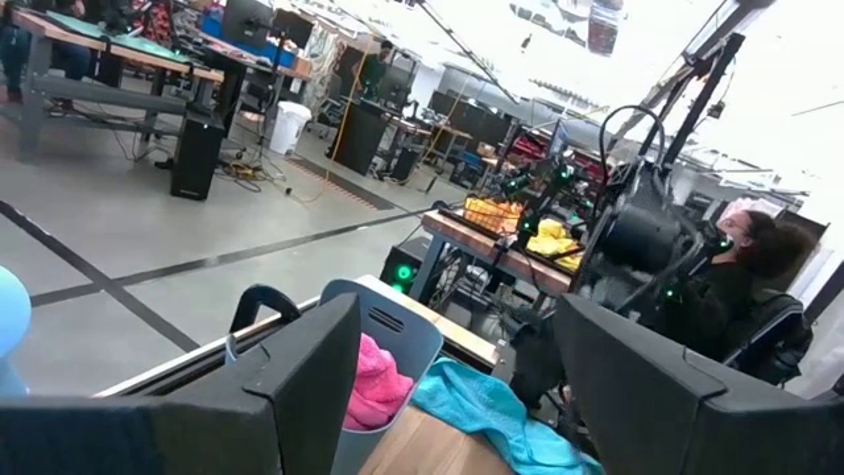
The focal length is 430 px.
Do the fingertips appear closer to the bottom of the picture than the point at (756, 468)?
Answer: No.
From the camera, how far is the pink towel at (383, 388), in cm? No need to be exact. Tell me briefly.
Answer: The depth is 52 cm.
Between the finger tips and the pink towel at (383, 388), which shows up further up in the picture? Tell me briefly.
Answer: The finger tips are further up in the picture.
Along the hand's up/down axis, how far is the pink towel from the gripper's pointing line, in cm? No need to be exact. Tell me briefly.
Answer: Move 29 cm down.
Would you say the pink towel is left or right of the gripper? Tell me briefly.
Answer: I'd say left.
